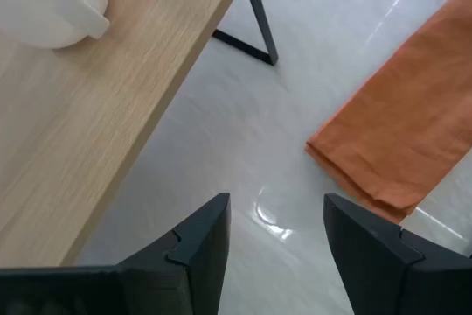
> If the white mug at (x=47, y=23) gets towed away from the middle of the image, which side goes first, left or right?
Left
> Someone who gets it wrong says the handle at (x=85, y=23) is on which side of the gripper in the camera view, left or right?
Right
